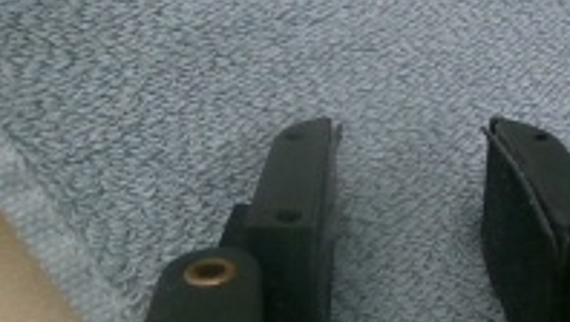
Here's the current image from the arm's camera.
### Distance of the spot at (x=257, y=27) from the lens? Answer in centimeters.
~11.7 cm.

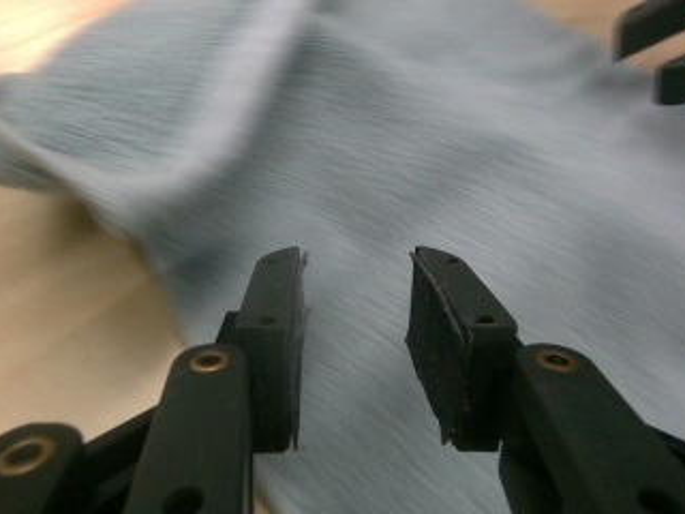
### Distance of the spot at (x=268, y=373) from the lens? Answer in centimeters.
~7.2 cm.

